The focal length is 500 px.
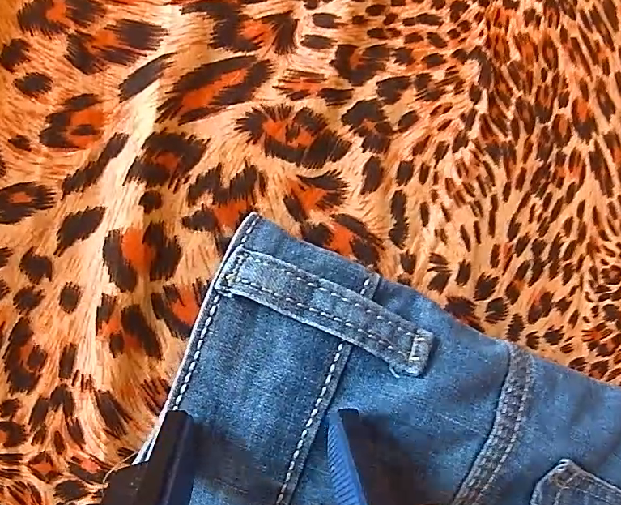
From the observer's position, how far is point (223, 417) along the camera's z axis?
0.463 ft

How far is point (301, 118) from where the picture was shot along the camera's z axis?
0.171 meters

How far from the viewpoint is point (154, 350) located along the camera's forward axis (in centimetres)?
15.3

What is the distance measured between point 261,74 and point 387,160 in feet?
0.181

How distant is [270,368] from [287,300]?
21 mm

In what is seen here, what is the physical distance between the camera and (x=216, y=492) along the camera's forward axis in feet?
0.448

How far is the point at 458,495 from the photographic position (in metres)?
0.143

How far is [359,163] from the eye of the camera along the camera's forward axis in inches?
7.00

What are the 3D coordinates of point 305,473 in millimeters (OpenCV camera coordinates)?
(-1, 66, 139)

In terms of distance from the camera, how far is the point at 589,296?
207mm

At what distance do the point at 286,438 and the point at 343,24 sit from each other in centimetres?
14.9

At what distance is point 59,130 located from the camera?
14.6 cm

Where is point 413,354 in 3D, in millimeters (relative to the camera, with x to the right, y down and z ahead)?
(32, 31, 148)

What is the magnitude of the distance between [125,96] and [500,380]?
157mm

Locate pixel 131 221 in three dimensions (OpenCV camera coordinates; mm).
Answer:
(-56, -10, 150)

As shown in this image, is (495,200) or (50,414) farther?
(495,200)

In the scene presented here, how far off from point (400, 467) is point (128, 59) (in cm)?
16.2

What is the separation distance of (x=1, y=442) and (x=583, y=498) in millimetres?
216

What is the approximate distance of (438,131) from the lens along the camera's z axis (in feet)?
0.620
